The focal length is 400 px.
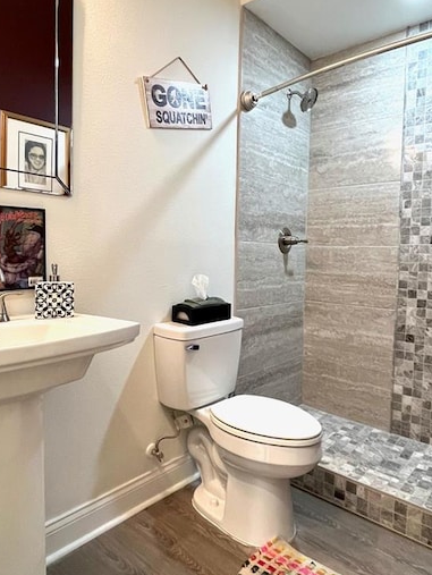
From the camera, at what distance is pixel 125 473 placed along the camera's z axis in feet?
5.28

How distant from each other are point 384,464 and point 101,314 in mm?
1445

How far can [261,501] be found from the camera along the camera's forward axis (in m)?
1.48

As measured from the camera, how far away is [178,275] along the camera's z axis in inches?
68.2

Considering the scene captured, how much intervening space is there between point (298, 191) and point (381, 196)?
0.47m

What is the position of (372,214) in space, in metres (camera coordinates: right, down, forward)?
(0.89, -0.42, 2.24)

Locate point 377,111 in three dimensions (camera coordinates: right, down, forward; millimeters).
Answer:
(900, -986, 2188)

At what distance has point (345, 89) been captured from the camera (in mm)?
2287

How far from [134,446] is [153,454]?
0.11 meters

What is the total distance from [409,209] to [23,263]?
73.8 inches

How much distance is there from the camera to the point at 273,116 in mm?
2158

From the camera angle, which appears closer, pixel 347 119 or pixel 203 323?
pixel 203 323

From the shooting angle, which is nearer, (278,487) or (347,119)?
(278,487)

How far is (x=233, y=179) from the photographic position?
1940 millimetres

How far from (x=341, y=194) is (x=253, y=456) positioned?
5.29 ft

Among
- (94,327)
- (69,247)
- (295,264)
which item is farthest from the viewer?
(295,264)

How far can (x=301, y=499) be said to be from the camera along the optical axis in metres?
1.77

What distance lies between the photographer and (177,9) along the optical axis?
5.31 ft

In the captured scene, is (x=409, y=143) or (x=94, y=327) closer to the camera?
(x=94, y=327)

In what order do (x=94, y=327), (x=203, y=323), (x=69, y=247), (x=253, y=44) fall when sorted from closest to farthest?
(x=94, y=327) → (x=69, y=247) → (x=203, y=323) → (x=253, y=44)

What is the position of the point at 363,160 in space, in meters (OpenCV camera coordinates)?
(0.84, -0.73, 2.25)

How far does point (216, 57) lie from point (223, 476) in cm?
185

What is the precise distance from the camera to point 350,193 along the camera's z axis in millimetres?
2308
